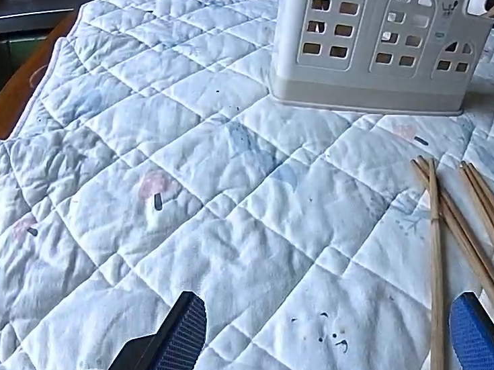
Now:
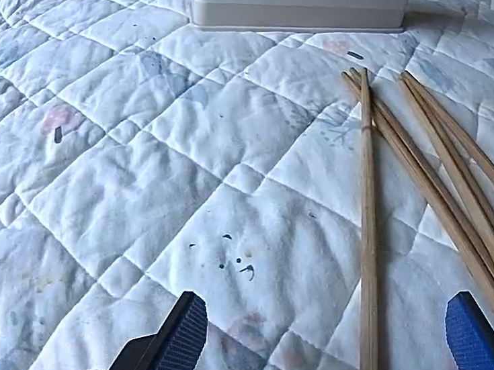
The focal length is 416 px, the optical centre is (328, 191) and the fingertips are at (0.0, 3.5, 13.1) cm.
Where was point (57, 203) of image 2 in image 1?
[165, 270]
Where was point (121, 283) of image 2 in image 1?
[232, 348]
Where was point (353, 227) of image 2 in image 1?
[425, 310]
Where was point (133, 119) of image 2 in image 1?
[228, 193]
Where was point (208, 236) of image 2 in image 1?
[308, 313]
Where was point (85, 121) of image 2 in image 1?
[182, 191]
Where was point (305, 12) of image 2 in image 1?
[377, 95]
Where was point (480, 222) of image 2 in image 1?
out of view
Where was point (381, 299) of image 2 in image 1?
out of view
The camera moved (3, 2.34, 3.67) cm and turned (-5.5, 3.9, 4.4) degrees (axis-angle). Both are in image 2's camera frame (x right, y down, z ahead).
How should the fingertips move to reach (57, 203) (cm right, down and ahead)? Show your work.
Match in image 1: (165, 270)
Lens distortion: too large to triangulate
Depth by eye ≈ 16.6 cm
Right of the camera ≈ -12.8 cm
Down from the camera ≈ 0.6 cm
Offset = (right, down, depth) − fingertips = (-12.8, 0.6, 16.6) − (0.0, 3.5, 13.1) = (-12.8, -2.9, 3.5) cm
Would the fingertips close on that exact spot? no
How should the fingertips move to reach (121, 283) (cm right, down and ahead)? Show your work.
Match in image 1: (232, 348)
Lens distortion: too large to triangulate
Depth by eye ≈ 14.7 cm
Right of the camera ≈ -8.1 cm
Down from the camera ≈ 3.6 cm
Offset = (right, down, depth) − fingertips = (-8.1, 3.6, 14.7) − (0.0, 3.5, 13.1) = (-8.1, 0.1, 1.6) cm
Would the fingertips close on that exact spot? no
